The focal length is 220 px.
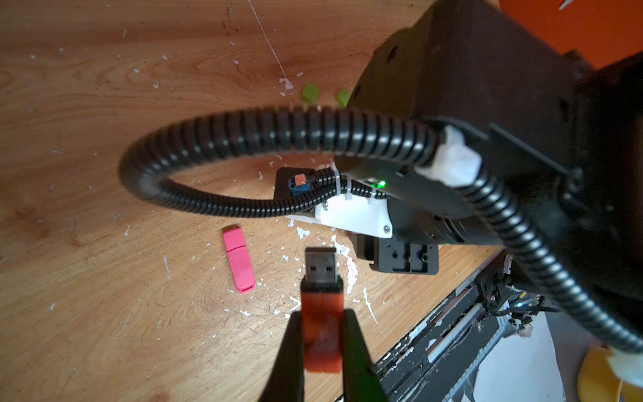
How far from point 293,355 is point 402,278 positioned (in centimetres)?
28.6

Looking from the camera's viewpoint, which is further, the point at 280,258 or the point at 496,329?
the point at 496,329

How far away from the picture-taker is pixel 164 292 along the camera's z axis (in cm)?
20.0

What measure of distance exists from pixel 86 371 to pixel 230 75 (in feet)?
0.882

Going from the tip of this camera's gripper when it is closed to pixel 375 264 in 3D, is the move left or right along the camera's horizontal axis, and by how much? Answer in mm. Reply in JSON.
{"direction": "right", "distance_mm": 46}

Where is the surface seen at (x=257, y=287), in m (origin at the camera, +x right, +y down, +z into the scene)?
(-0.071, 0.091, 0.235)

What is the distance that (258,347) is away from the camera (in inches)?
9.08

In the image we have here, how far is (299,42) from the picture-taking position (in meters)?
0.276

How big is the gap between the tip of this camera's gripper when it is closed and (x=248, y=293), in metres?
0.163

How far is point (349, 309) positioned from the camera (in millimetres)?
88

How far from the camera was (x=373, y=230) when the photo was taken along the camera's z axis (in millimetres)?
197

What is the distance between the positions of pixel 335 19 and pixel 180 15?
0.603 ft

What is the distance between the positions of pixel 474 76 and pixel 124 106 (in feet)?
0.852

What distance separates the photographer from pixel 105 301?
183mm

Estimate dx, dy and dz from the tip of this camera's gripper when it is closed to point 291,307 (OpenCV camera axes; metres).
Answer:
(-0.038, 0.066, 0.153)

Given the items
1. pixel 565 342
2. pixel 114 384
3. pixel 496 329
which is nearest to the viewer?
pixel 114 384

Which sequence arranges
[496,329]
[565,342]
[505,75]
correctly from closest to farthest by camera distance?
[505,75] < [496,329] < [565,342]

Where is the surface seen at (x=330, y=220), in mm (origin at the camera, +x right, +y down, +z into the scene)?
(5, 20, 189)

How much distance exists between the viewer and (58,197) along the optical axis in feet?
0.576

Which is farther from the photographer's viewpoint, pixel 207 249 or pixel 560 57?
pixel 207 249

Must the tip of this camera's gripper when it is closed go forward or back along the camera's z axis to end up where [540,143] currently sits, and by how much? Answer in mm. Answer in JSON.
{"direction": "back", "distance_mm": 28}

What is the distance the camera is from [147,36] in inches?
8.21

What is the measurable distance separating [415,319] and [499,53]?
338mm

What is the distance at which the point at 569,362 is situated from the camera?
522mm

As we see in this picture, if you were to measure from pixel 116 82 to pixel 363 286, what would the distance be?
323 millimetres

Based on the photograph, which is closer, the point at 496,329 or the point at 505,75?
the point at 505,75

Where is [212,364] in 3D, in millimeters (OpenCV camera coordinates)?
(-107, 151, 213)
